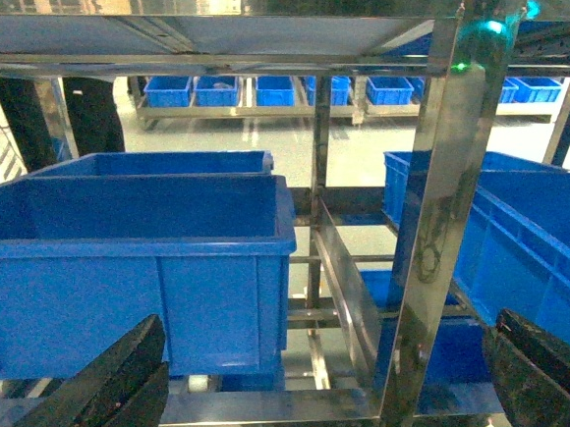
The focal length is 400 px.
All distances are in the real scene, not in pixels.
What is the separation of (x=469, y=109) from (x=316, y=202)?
0.831 m

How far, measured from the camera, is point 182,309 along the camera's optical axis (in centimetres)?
42.8

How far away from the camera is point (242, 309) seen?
429 mm

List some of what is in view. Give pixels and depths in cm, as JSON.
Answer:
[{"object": "shelf post", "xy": [442, 181], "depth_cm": 28.2}]

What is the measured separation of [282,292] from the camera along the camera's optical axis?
43.3 cm

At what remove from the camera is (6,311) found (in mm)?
426

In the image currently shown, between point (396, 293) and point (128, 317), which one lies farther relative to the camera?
point (128, 317)

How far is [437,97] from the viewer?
26.3 centimetres

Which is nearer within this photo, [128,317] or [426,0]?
[426,0]

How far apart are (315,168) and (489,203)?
576 millimetres

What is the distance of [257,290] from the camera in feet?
1.380

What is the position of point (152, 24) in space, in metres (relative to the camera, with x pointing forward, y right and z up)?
(0.309, -0.100, 0.144)

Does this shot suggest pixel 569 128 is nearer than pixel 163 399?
No

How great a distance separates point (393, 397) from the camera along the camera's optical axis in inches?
15.28

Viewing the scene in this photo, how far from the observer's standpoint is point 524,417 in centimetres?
8.5

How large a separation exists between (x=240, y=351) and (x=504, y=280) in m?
0.336

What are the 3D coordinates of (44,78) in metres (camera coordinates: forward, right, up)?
(0.898, -0.528, 0.298)

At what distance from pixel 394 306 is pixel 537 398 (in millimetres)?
293
